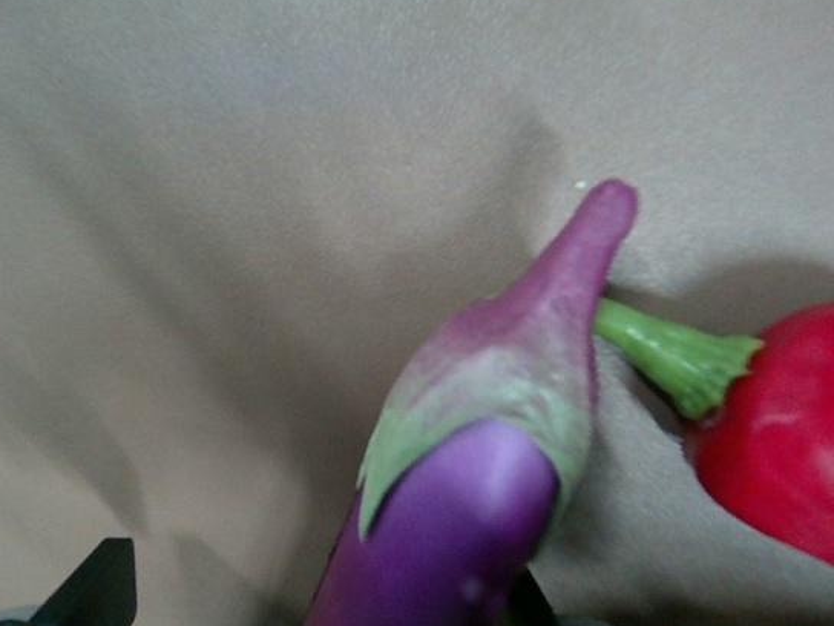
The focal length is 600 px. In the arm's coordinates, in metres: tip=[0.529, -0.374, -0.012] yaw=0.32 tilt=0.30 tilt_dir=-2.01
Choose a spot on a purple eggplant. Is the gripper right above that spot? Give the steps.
Purple eggplant: pixel (474, 461)
Going straight down, the gripper lands at: (310, 578)
Gap right in the picture: about 0.042 m
Gap up in the picture: about 0.065 m
Picture right, in the arm's axes = (cos(yaw), sin(yaw)) = (cos(0.32), sin(0.32)) = (0.949, 0.315)
Picture up, in the arm's axes = (-sin(yaw), cos(yaw)) = (-0.315, 0.949)
Move = gap right * picture right + gap up * picture up = 0.042 * (0.949, 0.315) + 0.065 * (-0.315, 0.949) = (0.019, 0.075) m
Target = tip + move = (0.529, -0.374) + (0.019, 0.075) = (0.548, -0.299) m
Distance to move = sqrt(0.019^2 + 0.075^2) = 0.077 m
Lined up (within 0.02 m)? 0.077 >= 0.02, so no
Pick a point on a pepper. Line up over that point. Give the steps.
Pepper: pixel (753, 399)
Going straight down, the gripper lands at: (310, 578)
Gap right in the picture: about 0.085 m
Gap up in the picture: about 0.072 m
Picture right, in the arm's axes = (cos(yaw), sin(yaw)) = (cos(0.32), sin(0.32)) = (0.949, 0.315)
Picture up, in the arm's axes = (-sin(yaw), cos(yaw)) = (-0.315, 0.949)
Move = gap right * picture right + gap up * picture up = 0.085 * (0.949, 0.315) + 0.072 * (-0.315, 0.949) = (0.058, 0.095) m
Target = tip + move = (0.529, -0.374) + (0.058, 0.095) = (0.587, -0.279) m
Distance to move = sqrt(0.058^2 + 0.095^2) = 0.111 m
Lined up to begin with (within 0.02 m)? 0.111 >= 0.02, so no
